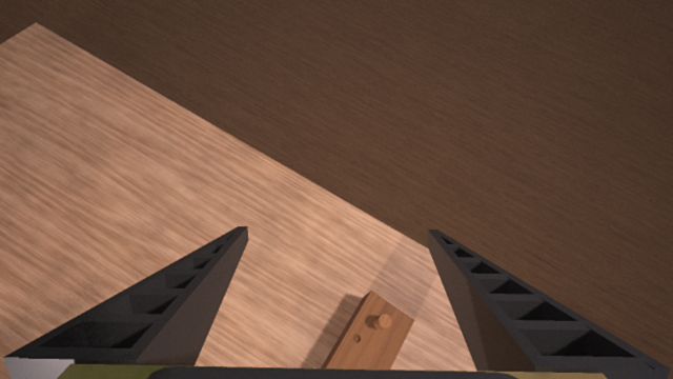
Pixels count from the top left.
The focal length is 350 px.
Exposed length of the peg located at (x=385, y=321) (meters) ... 0.021
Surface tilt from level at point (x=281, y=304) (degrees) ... 0
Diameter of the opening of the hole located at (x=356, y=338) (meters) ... 0.008
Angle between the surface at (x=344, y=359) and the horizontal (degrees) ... 0
